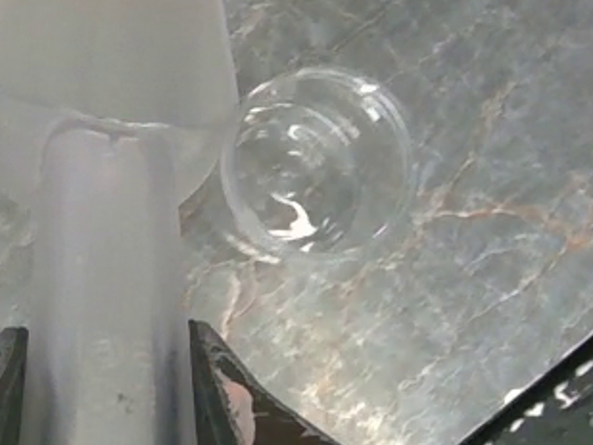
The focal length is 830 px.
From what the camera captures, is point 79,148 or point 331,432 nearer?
point 79,148

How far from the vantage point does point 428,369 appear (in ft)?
1.39

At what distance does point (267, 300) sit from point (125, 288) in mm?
278

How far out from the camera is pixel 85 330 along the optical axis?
0.12 m

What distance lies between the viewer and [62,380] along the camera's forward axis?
0.12 meters

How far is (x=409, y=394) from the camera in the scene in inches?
16.52

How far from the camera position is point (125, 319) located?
0.12 meters

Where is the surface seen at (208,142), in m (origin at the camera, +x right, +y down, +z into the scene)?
(-0.018, -0.016, 0.167)

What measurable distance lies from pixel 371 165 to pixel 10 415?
33.9cm

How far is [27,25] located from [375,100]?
27.9 centimetres

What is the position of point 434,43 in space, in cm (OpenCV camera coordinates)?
(6.7, -9.1, 44.5)

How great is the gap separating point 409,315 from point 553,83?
0.14 meters

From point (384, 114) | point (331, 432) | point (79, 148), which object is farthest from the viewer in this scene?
point (384, 114)

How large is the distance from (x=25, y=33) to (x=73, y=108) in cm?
2.8

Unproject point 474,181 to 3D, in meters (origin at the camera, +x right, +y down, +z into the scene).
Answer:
(0.085, -0.020, 0.443)

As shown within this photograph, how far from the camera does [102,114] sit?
154mm

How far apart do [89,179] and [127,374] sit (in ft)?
0.13

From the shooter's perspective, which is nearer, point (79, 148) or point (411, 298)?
point (79, 148)

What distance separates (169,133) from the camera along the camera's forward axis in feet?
0.52

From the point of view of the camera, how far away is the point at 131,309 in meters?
0.13

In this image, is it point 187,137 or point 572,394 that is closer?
point 187,137

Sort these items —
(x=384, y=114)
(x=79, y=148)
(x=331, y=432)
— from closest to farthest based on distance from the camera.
(x=79, y=148), (x=331, y=432), (x=384, y=114)

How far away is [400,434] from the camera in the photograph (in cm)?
41.6
